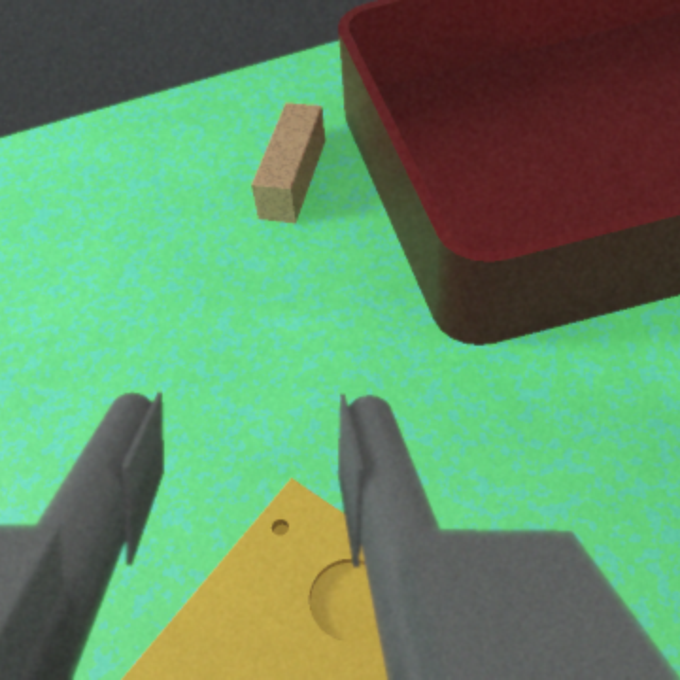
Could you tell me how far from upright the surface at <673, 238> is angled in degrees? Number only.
0
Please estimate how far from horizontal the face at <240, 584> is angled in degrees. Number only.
0
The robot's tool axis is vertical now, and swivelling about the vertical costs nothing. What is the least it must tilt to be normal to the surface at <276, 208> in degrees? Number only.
90
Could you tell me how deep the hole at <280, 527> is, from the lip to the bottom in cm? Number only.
0.6
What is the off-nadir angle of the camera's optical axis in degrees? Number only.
36
